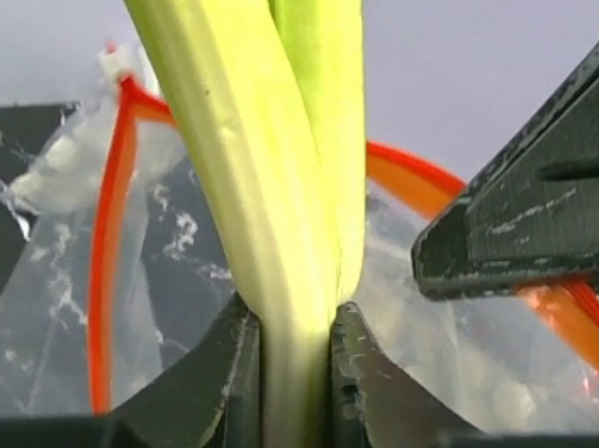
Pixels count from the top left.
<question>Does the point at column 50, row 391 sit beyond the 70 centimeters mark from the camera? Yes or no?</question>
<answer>No.</answer>
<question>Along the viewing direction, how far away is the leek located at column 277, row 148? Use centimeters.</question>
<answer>Approximately 11.6 centimeters.</answer>
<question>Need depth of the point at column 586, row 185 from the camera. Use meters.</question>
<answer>Approximately 0.144 meters.</answer>
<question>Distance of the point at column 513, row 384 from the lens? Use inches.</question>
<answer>Approximately 16.1 inches.</answer>
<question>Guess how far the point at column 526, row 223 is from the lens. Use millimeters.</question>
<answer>Approximately 147 millimeters.</answer>
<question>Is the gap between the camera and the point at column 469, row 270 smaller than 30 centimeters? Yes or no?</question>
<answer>Yes.</answer>
